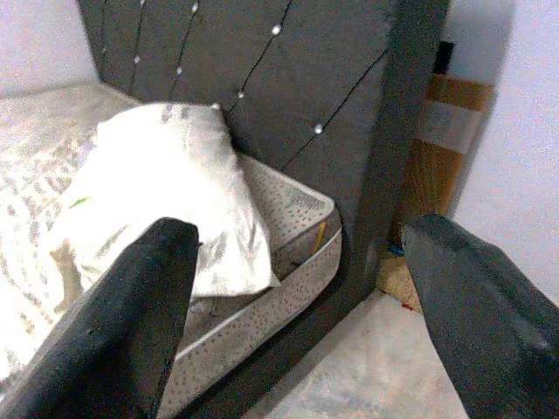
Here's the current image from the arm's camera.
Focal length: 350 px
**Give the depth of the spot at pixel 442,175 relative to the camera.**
101.0 cm.

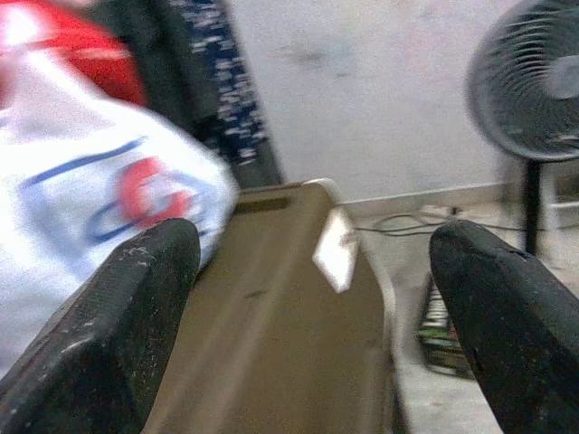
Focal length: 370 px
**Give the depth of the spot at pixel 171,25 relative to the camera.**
86.4 cm.

